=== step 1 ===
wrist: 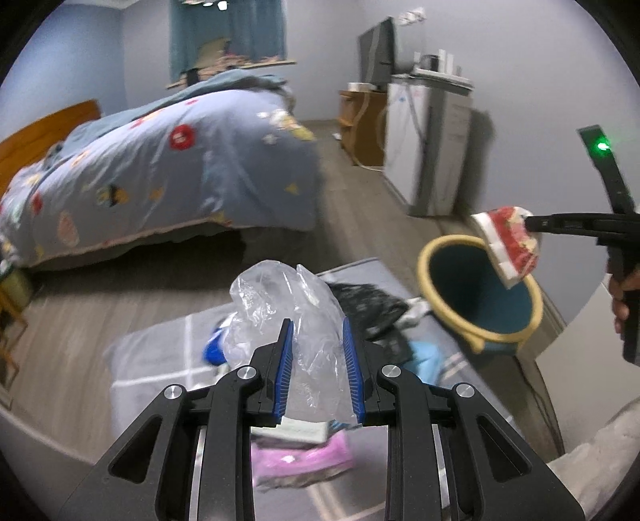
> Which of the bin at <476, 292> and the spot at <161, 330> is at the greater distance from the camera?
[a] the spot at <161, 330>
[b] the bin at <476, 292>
[b] the bin at <476, 292>
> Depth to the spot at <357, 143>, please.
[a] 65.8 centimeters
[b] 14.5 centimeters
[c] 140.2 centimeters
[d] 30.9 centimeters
[c] 140.2 centimeters
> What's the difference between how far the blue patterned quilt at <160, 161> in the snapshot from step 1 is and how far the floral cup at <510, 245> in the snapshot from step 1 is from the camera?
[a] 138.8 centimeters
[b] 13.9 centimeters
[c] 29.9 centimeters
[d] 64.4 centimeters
[c] 29.9 centimeters
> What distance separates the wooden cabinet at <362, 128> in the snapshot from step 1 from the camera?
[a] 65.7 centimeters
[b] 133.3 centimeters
[b] 133.3 centimeters
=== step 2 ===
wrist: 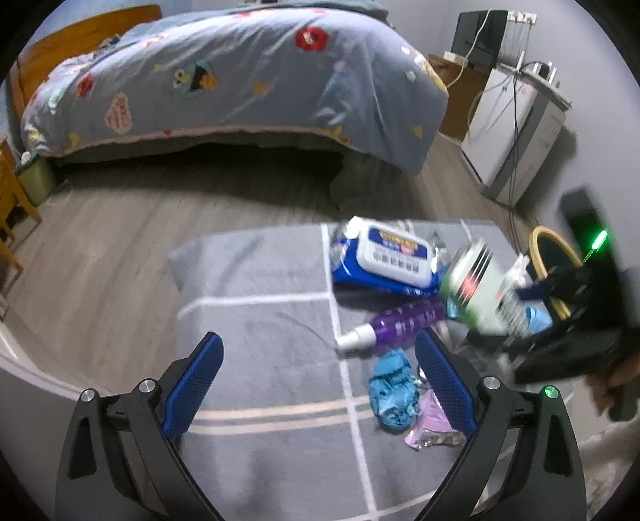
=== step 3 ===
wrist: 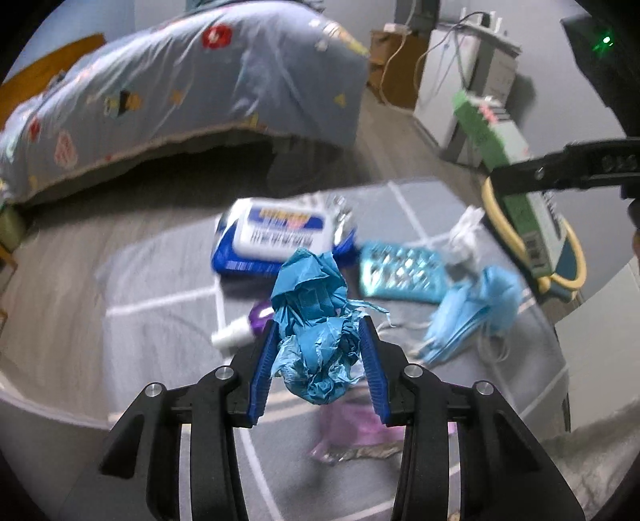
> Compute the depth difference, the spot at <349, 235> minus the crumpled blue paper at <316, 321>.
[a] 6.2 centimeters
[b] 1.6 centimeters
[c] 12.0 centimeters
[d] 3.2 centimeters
[c] 12.0 centimeters
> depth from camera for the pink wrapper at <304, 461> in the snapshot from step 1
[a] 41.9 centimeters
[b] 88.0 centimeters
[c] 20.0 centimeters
[c] 20.0 centimeters
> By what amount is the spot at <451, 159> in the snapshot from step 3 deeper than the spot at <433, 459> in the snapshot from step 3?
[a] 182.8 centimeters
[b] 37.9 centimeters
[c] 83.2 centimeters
[c] 83.2 centimeters
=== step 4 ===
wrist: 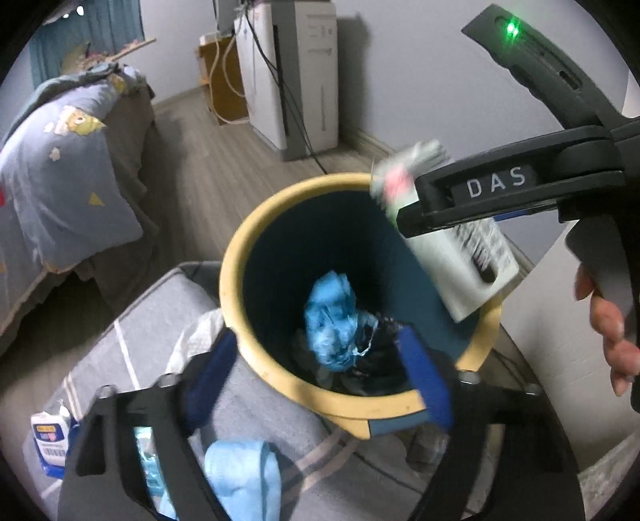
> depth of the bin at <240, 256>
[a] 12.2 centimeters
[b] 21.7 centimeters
[b] 21.7 centimeters
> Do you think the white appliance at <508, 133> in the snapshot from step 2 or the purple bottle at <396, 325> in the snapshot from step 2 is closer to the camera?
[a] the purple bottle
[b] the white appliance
[a] the purple bottle
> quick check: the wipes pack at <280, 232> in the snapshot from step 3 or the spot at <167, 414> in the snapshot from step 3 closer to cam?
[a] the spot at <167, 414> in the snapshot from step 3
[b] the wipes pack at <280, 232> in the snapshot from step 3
[a] the spot at <167, 414> in the snapshot from step 3
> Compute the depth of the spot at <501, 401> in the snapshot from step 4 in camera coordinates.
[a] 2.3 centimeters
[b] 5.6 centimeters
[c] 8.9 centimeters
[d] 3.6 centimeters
[b] 5.6 centimeters
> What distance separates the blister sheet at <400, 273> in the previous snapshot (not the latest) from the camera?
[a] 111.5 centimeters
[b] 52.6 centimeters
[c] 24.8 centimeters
[c] 24.8 centimeters
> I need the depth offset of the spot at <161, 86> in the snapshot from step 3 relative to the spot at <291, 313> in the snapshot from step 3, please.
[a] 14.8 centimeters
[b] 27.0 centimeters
[b] 27.0 centimeters
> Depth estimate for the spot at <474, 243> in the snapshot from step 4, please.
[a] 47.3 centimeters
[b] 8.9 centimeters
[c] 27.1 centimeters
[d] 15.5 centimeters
[d] 15.5 centimeters
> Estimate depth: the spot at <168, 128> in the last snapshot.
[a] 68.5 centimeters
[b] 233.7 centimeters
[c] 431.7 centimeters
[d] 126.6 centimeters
[d] 126.6 centimeters
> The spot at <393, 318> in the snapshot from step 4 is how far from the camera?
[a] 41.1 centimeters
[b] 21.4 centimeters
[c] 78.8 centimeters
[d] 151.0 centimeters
[a] 41.1 centimeters
